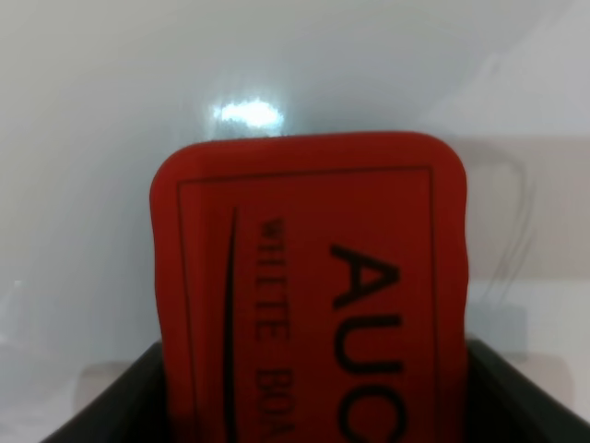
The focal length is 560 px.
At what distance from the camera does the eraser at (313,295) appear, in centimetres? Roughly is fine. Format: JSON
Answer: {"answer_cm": 9}
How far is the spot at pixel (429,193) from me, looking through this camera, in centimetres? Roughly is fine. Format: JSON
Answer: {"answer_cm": 9}
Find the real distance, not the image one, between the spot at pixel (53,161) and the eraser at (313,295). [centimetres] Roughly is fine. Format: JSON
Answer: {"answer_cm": 6}
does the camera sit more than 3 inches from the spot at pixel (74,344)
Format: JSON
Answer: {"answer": true}
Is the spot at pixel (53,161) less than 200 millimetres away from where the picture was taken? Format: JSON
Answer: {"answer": true}
